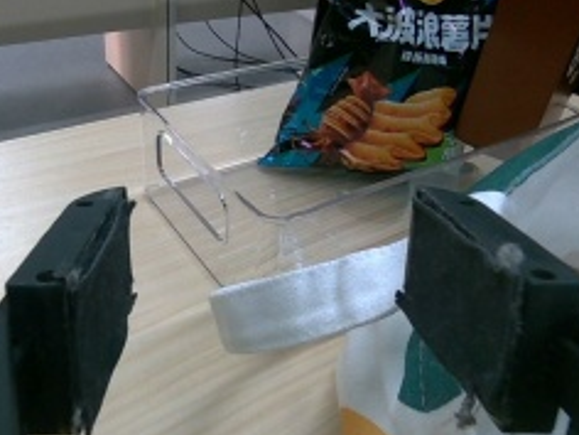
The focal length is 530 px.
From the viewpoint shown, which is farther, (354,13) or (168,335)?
(354,13)

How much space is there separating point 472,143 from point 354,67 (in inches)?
3.97

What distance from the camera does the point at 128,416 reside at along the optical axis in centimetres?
24.1

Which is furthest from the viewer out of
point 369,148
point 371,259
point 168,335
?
point 369,148

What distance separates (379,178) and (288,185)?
7.0cm

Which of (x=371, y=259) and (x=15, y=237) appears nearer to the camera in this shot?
(x=371, y=259)

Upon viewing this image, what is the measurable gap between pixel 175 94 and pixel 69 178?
4.15 inches

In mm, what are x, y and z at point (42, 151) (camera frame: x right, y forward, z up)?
(-195, 400, 52)

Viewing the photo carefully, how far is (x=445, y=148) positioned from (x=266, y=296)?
9.42 inches

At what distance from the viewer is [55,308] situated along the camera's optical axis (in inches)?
2.61

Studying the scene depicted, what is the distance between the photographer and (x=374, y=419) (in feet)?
0.645

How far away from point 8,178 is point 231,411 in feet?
0.799

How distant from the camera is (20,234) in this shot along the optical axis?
1.056 feet

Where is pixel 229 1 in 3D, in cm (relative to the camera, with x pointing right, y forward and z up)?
(-19.4, 166.9, 69.5)

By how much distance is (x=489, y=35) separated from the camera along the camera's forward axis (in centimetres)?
34.1

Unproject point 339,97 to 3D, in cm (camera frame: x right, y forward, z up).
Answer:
(3.3, 35.9, 8.1)

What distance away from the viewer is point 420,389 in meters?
0.155

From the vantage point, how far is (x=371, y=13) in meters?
0.328

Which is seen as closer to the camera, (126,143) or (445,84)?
(445,84)

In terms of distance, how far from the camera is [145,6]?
1.535m

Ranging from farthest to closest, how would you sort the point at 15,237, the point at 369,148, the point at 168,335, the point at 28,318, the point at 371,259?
the point at 369,148 → the point at 15,237 → the point at 168,335 → the point at 371,259 → the point at 28,318

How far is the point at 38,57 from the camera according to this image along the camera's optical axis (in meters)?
2.082

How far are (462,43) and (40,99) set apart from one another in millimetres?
1807
